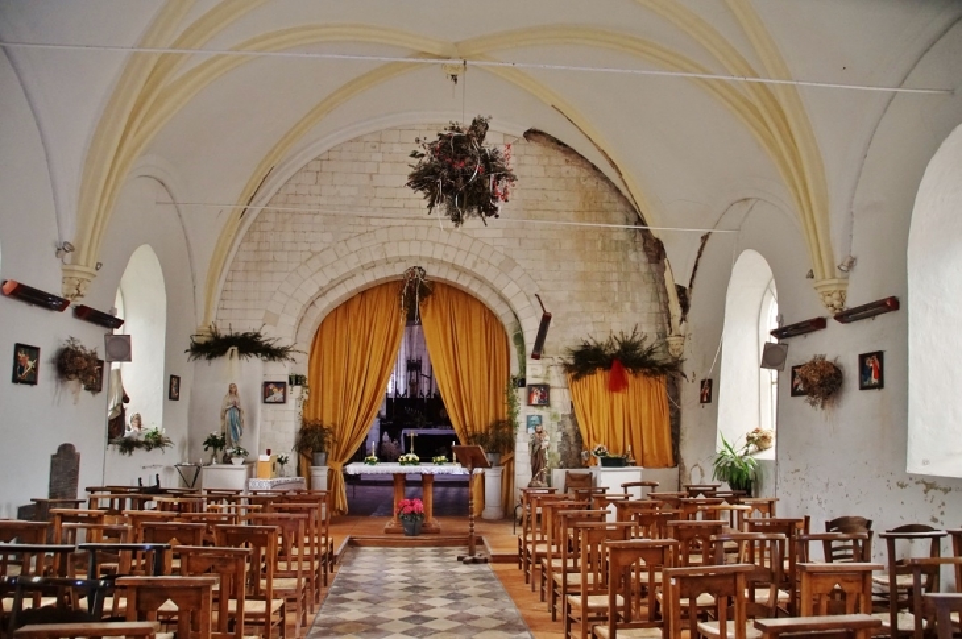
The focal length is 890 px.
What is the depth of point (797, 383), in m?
9.94
